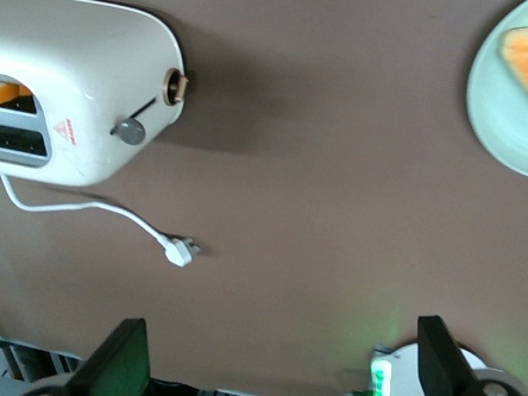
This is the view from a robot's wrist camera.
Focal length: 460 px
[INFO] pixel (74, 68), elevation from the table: 147 millimetres
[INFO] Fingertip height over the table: 345 millimetres
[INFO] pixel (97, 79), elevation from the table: 140 millimetres
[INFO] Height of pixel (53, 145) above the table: 161 millimetres
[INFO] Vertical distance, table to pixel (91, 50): 119 millimetres
